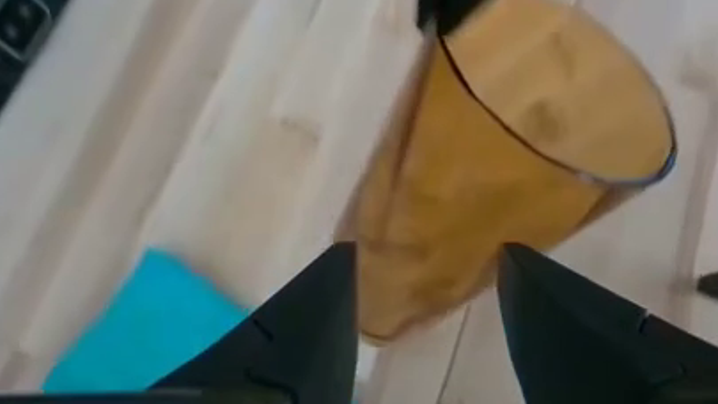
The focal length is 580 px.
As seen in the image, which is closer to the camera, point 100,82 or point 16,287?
point 16,287

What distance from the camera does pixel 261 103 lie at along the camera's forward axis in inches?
16.56

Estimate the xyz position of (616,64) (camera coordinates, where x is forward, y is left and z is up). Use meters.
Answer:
(0.204, -0.094, 0.050)

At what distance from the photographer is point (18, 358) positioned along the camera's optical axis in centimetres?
38.7

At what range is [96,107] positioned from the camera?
16.85 inches

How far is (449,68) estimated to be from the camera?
0.559ft

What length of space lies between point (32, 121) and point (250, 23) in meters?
0.173

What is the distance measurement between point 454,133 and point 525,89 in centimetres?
5.9

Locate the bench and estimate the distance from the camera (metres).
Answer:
(231,62), 0.430 metres

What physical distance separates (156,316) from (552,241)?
0.873 feet

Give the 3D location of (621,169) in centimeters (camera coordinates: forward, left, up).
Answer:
(18.7, -8.7, 1.1)

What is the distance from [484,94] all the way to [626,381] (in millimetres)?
169

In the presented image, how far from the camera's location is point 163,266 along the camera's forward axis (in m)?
0.376

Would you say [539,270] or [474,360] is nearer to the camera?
[539,270]

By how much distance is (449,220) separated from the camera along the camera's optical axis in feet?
0.657

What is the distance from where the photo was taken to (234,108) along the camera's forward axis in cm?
42.1

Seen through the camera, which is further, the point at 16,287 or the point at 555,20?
the point at 16,287

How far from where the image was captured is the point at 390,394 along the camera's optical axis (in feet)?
1.198
